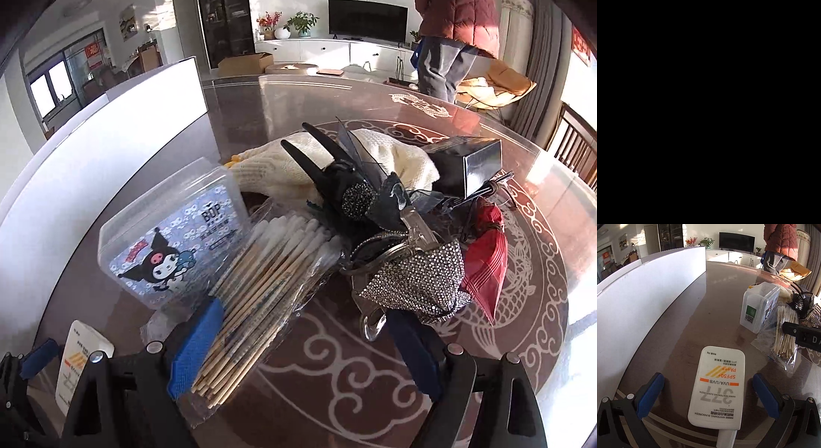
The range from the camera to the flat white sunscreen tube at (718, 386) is 93 mm.
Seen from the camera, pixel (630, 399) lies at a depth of 56 mm.
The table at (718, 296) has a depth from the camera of 244 mm.
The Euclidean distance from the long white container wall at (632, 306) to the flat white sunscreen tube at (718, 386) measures 149 mm.
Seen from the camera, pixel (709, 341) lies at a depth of 162 mm.
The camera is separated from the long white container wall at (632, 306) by 117 mm.
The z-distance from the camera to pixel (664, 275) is 162 mm.
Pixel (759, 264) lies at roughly 1921 mm from the camera.
